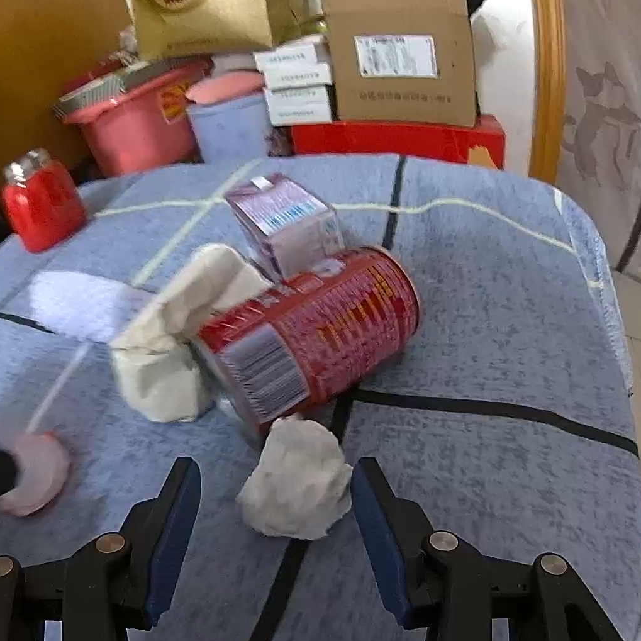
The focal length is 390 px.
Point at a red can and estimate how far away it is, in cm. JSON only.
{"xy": [280, 353], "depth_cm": 12.7}
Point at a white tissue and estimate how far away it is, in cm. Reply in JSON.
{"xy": [294, 495], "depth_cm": 11.5}
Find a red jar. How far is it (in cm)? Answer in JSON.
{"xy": [43, 202], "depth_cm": 32.0}
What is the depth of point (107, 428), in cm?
17.5
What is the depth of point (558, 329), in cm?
15.8
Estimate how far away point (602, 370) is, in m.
0.14
